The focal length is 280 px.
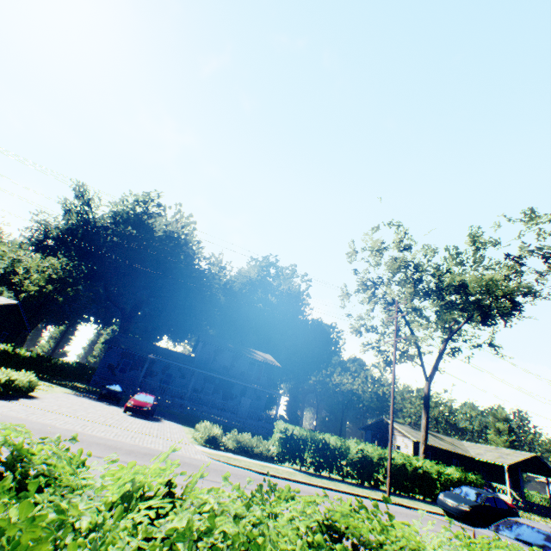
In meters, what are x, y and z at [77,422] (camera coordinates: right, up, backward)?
(-8.99, -6.65, -12.48)

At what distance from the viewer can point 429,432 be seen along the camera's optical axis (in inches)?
1705

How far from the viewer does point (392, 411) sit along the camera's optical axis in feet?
54.9

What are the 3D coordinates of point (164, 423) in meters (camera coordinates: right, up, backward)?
(-8.81, -11.67, -21.78)

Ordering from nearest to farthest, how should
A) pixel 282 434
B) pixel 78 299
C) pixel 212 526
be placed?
pixel 212 526
pixel 282 434
pixel 78 299

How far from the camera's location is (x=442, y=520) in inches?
541

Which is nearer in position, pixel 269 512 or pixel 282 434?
pixel 269 512

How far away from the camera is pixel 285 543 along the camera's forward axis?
5.01 feet

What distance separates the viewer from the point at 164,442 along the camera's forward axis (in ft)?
44.1

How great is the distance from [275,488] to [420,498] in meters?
24.7

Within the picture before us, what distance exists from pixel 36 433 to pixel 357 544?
11.7m

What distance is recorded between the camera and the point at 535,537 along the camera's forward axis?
667 cm

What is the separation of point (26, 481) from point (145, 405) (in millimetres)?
23143

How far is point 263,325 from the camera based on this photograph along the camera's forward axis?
189 ft

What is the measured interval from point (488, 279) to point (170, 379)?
33484 millimetres

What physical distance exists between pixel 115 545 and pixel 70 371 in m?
54.4

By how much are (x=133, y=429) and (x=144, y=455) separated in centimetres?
629

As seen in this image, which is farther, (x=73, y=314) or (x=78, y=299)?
(x=73, y=314)

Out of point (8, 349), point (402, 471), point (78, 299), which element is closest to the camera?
point (402, 471)

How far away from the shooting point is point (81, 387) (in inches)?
1347

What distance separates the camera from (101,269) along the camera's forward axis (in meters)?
45.8

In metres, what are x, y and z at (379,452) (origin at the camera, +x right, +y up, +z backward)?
(7.07, -12.05, -18.77)
